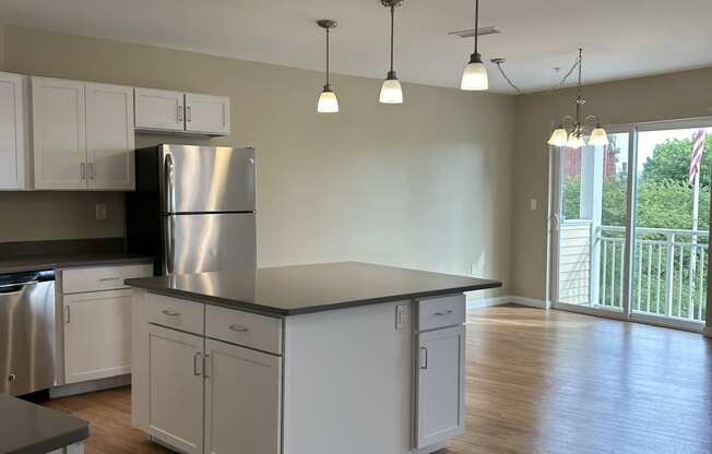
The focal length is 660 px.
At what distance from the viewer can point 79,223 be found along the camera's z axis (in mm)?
4824

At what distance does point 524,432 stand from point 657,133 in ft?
13.8

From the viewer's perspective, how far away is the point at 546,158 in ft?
25.2

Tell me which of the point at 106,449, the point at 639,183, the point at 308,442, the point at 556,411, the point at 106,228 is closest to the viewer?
the point at 308,442

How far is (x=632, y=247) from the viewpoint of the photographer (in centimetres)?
693

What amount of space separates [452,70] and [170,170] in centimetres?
297

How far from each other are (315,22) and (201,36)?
950 millimetres

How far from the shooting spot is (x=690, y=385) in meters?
4.66

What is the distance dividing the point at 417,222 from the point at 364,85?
159cm

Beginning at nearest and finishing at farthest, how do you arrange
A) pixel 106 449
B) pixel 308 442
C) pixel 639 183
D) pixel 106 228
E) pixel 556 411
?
pixel 308 442
pixel 106 449
pixel 556 411
pixel 106 228
pixel 639 183

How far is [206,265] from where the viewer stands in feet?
15.7

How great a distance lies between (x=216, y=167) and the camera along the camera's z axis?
481 cm

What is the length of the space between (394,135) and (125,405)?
3842mm

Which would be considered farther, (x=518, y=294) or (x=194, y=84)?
(x=518, y=294)

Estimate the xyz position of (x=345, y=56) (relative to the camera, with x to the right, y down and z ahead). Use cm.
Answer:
(-9, -143, 555)

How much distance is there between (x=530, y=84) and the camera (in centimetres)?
718

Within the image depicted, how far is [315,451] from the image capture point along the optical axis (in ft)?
9.43

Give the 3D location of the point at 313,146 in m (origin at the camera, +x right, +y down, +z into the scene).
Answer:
(-0.39, -0.75, 6.20)

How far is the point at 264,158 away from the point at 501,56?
2214mm

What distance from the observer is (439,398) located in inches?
131

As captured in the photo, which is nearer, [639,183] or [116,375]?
[116,375]

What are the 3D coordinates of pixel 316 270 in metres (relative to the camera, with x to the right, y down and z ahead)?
(-0.24, 0.26, 3.95)

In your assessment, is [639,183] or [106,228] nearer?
[106,228]
